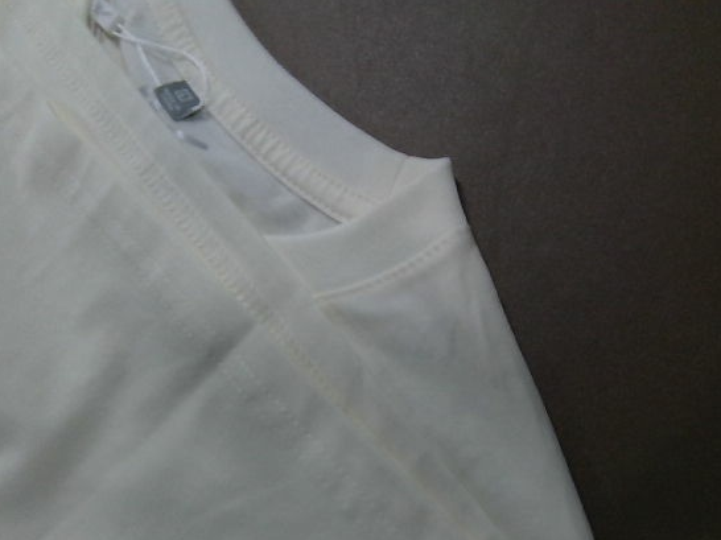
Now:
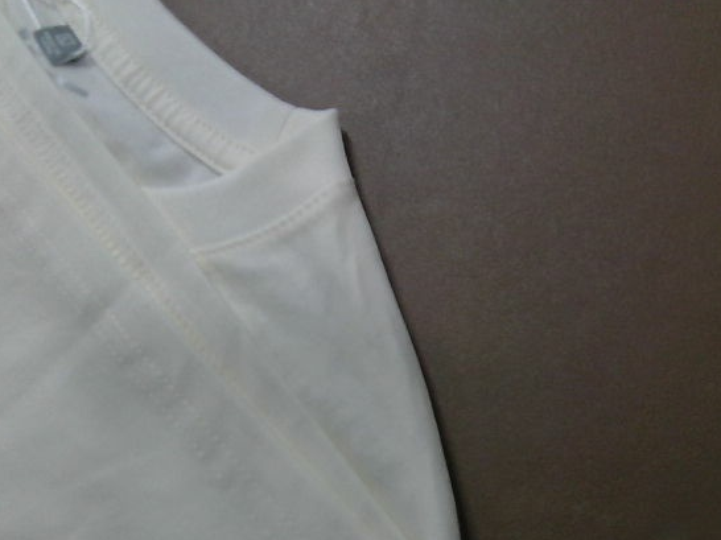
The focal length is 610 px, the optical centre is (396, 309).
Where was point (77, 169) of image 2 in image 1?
[199, 218]
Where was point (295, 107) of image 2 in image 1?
[407, 156]
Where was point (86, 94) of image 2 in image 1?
[206, 147]
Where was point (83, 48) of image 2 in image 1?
[201, 103]
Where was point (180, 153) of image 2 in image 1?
[297, 202]
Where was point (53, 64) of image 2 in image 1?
[174, 118]
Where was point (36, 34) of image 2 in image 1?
[156, 91]
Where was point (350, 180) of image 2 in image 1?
[467, 227]
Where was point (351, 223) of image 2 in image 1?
[466, 266]
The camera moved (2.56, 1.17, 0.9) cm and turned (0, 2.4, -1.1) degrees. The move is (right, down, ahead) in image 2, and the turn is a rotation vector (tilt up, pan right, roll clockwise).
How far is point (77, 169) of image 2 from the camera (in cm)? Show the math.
Match in image 1: (199, 218)
Lens distortion: small
Without the rotation = (199, 218) rotated by (0, -2.4, 1.1) degrees = (172, 213)
Shift in x = 172 - 77 = 95 px
Pixels from centre = 172 - 396 = -224 px
Depth = (focal length * move right - pixels from centre * move ahead) / shift = (610 * 2.56 - (-224) * 0.9) / 95 = (1561.6 - (-201.6)) / 95 = 1763.2 / 95 = 18.6 cm
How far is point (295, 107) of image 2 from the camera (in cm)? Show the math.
Match in image 1: (407, 156)
Lens distortion: small
Without the rotation = (407, 156) rotated by (0, -2.4, 1.1) degrees = (384, 156)
Shift in x = 384 - 295 = 89 px
Pixels from centre = 384 - 396 = -12 px
Depth = (focal length * move right - pixels from centre * move ahead) / shift = (610 * 2.56 - (-12) * 0.9) / 89 = (1561.6 - (-10.8)) / 89 = 1572.4 / 89 = 17.7 cm
